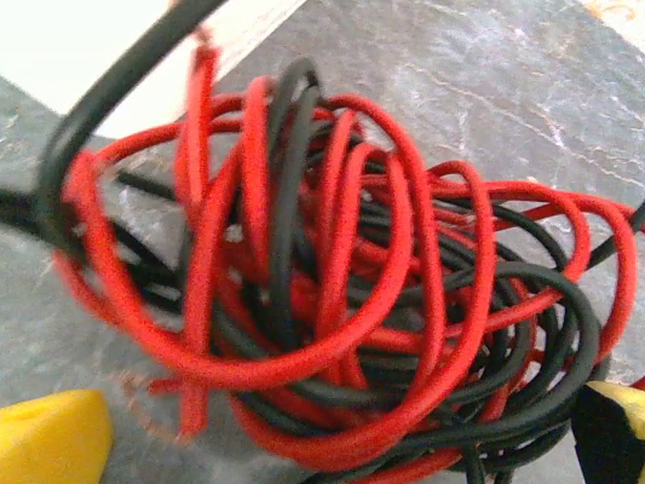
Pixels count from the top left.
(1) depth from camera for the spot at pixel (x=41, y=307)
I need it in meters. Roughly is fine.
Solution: Roughly 0.10 m
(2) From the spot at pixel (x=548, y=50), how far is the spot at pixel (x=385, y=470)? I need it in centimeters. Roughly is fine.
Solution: Roughly 20 cm
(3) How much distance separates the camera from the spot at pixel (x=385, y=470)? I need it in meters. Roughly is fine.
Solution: Roughly 0.09 m
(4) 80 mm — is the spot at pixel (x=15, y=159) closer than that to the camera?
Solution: Nope
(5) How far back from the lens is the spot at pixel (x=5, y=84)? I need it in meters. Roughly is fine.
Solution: Roughly 0.12 m
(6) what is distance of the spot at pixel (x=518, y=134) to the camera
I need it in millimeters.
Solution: Roughly 179 mm
